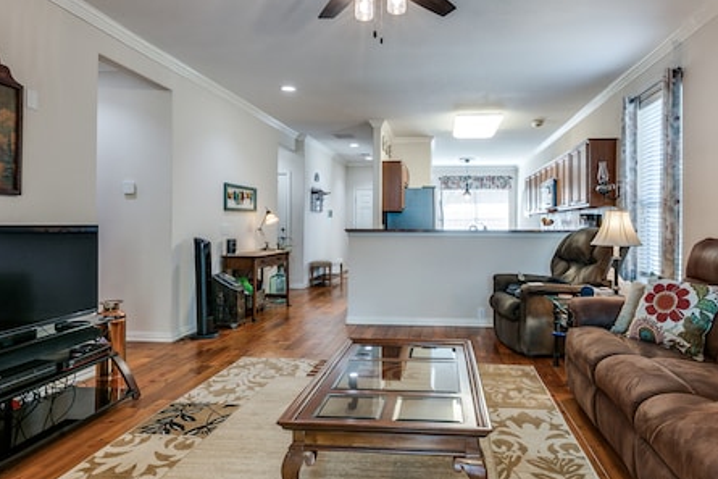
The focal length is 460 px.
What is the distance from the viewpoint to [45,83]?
3.16 m

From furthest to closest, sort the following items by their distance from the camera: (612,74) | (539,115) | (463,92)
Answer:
(539,115), (463,92), (612,74)

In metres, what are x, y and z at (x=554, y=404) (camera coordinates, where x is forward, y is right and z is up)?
(2.84, 1.25, -1.04)

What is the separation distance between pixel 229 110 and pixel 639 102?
14.5 ft

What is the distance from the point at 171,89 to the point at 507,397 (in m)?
3.94

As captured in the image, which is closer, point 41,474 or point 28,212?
point 41,474

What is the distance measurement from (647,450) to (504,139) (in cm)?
638

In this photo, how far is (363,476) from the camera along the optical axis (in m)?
2.11

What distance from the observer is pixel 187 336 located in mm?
4866

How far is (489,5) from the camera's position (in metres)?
2.96

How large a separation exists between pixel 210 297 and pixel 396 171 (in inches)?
116

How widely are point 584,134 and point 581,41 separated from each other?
7.96 ft

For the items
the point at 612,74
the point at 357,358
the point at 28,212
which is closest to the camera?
the point at 357,358

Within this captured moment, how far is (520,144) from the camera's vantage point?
309 inches

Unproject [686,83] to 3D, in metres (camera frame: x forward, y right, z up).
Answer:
(3.16, 2.48, 1.18)

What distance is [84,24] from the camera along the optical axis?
342 centimetres

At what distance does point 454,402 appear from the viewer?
74.3 inches

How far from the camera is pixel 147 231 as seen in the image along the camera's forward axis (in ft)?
15.1

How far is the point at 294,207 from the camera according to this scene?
798cm

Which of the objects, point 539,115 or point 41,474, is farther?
point 539,115

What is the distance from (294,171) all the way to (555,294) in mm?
5258

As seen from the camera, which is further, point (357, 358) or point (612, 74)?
point (612, 74)

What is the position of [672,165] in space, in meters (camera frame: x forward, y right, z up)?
(3.24, 2.40, 0.57)
